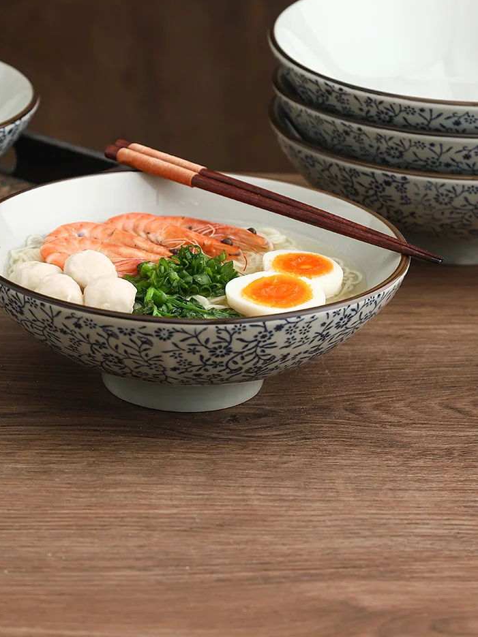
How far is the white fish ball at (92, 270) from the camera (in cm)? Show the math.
Edge pixels: (65, 274), (108, 257)
Physical span ≈ 2.5 cm
Apparent span = √((108 − 65)² + (274 − 257)²) = 46 px
Focal length ≈ 2230 px
Distance from the camera = focal length × physical span ÷ apparent span = 2230 × 2.5 ÷ 46 = 121.2 cm
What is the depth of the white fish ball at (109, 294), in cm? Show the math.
Edge pixels: (83, 294), (135, 294)
Physical span ≈ 2.8 cm
Apparent span = 135 − 83 = 52 px
Distance from the camera = focal length × physical span ÷ apparent span = 2230 × 2.8 ÷ 52 = 120.1 cm
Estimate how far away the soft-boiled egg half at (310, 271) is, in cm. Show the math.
Edge pixels: (264, 254), (341, 288)
Physical span ≈ 4.8 cm
Apparent span = √((341 − 264)² + (288 − 254)²) = 84 px
Distance from the camera = focal length × physical span ÷ apparent span = 2230 × 4.8 ÷ 84 = 127.4 cm
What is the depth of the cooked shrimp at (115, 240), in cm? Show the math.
Edge pixels: (46, 237), (171, 251)
Physical span ≈ 7.3 cm
Apparent span = √((171 − 46)² + (251 − 237)²) = 126 px
Distance from the camera = focal length × physical span ÷ apparent span = 2230 × 7.3 ÷ 126 = 129.2 cm
